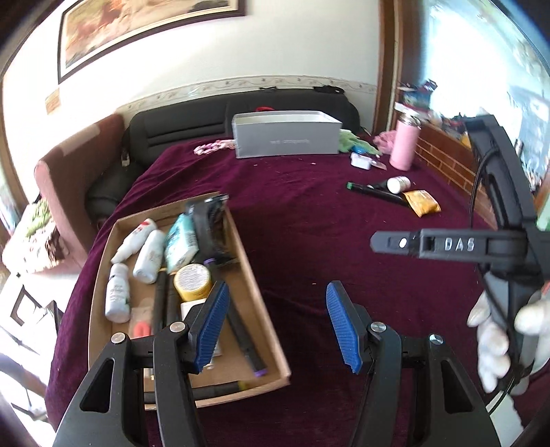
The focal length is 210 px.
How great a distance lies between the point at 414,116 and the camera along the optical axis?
408 mm

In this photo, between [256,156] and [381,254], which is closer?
[381,254]

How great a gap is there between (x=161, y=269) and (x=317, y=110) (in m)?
1.565

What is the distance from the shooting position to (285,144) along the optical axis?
1.705ft

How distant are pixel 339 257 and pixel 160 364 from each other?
26.6 cm

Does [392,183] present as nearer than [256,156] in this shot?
Yes

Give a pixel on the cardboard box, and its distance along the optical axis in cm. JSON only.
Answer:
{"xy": [268, 330], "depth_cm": 17.4}

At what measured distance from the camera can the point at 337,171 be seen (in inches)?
18.99

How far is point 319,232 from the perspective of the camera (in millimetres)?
323

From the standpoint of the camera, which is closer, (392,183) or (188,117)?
(392,183)

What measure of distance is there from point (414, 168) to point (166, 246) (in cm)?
66.2

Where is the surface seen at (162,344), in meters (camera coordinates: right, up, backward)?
(-0.041, -0.041, -0.061)

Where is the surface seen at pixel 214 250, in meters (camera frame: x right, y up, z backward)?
(-0.074, -0.021, -0.247)

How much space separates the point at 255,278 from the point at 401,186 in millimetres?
367

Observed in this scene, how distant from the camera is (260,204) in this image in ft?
1.238

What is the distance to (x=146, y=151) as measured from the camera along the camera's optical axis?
125.7 cm

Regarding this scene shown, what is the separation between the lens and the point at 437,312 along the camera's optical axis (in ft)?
0.670

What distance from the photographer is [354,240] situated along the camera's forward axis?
1.016ft
